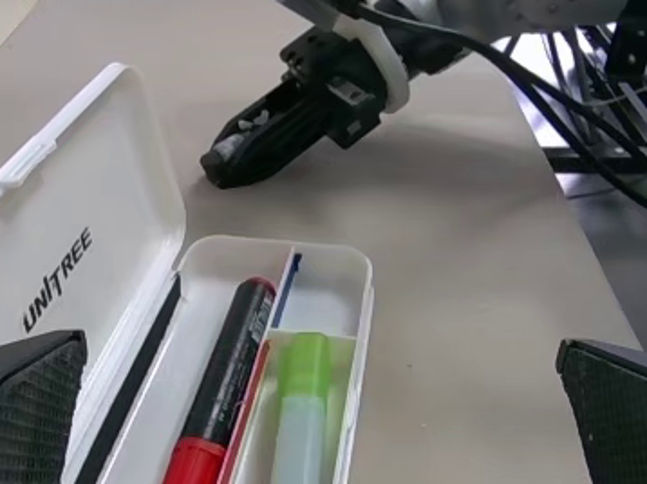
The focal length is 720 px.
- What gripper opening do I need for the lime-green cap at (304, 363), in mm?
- About 19 mm across.
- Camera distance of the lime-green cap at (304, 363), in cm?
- 27.5 cm from the camera.
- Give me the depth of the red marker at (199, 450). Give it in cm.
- It's 24.5 cm away.
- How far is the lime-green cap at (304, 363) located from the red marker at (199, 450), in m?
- Around 0.055 m, point to point.
